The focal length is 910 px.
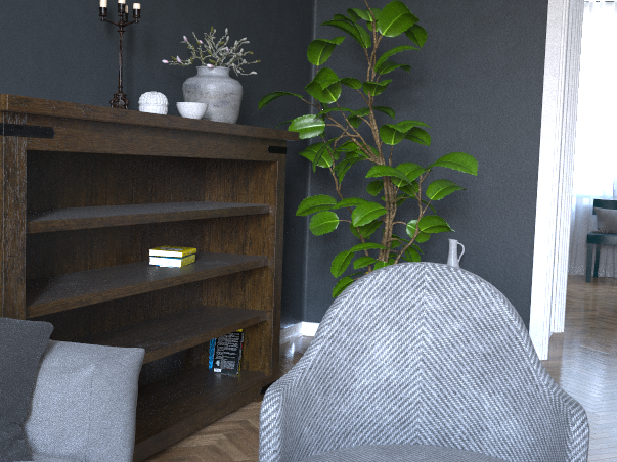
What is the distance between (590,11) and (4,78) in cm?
743

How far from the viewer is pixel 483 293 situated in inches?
79.0

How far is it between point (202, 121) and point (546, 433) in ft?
5.85

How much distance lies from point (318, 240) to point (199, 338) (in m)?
2.11

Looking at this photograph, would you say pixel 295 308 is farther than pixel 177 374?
Yes

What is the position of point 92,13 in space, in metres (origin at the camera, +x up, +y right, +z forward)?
(0.79, -0.78, 3.35)

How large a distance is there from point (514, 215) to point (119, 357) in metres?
3.40

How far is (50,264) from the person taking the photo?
10.3 ft

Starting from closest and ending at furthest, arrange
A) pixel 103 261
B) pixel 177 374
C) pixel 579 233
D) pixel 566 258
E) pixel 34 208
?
pixel 34 208 < pixel 103 261 < pixel 177 374 < pixel 566 258 < pixel 579 233

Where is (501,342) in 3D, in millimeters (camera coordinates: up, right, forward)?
(-244, 422, 1961)

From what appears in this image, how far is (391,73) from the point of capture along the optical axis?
5.23 meters

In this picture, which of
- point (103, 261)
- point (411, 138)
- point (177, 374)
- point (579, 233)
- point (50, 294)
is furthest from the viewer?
point (579, 233)

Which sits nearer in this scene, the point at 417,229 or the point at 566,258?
the point at 417,229

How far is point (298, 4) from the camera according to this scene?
16.9 ft

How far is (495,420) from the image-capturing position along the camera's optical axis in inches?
77.5

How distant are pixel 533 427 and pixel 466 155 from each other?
2.10 metres

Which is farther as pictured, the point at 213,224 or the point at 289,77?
the point at 289,77

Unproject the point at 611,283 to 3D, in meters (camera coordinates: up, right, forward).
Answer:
(-0.51, 2.92, 8.65)

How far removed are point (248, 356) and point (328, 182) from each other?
1604mm

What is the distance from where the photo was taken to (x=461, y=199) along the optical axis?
512cm

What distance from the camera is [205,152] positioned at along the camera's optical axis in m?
3.31

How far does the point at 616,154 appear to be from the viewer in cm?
906

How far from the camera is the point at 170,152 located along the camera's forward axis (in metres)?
3.08
